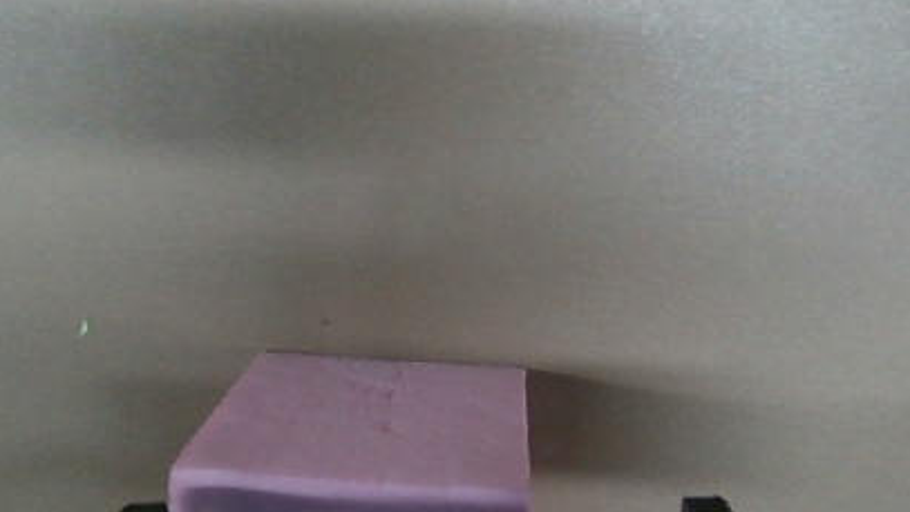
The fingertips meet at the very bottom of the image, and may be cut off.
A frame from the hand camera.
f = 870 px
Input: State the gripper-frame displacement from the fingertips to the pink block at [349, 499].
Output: Left 0.5in, up 0.4in and back 0.6in.
